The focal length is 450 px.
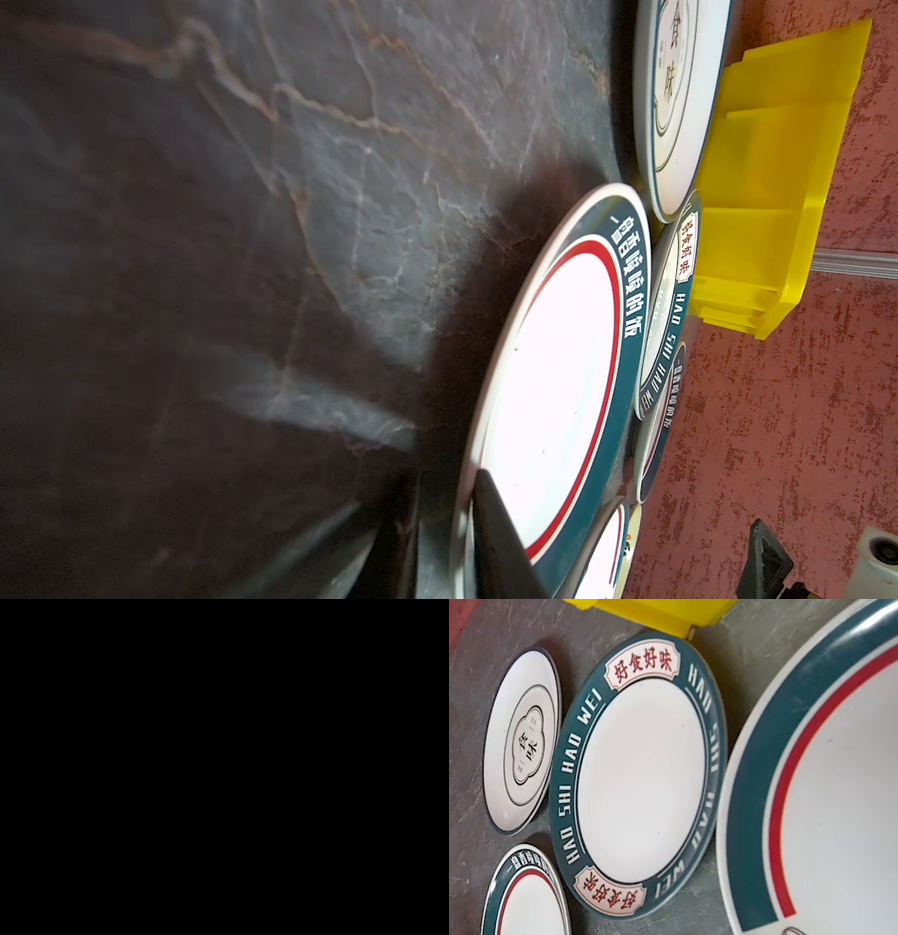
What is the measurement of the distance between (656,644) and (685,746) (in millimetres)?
68

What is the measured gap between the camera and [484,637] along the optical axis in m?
0.606

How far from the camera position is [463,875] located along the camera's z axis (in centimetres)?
55.1

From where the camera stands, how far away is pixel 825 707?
22.5 cm

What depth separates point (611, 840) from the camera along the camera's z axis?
0.322 meters

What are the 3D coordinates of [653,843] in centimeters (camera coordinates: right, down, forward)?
(-1.4, 4.7, 29.0)

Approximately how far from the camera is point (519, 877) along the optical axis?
16.10 inches

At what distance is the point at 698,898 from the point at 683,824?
4.1cm

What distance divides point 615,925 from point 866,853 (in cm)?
17.4

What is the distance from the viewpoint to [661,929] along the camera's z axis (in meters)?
0.281

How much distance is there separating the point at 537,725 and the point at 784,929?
31.0 centimetres

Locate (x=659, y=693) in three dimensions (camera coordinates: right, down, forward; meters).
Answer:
(-0.012, -0.044, 0.308)

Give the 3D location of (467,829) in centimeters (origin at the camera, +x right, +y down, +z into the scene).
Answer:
(-28.3, 7.8, 56.4)

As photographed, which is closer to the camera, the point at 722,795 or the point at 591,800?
the point at 722,795

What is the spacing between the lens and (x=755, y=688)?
0.868 feet

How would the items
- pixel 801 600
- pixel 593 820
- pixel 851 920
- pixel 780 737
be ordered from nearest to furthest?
pixel 851 920
pixel 780 737
pixel 801 600
pixel 593 820

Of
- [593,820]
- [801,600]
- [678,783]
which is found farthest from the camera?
[593,820]

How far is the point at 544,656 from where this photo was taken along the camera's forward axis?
419 mm

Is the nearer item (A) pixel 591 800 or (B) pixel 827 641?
(B) pixel 827 641

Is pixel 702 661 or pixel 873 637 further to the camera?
pixel 702 661

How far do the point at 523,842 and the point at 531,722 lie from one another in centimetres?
11.7

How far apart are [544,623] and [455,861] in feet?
1.107

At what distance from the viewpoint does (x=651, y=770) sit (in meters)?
0.304
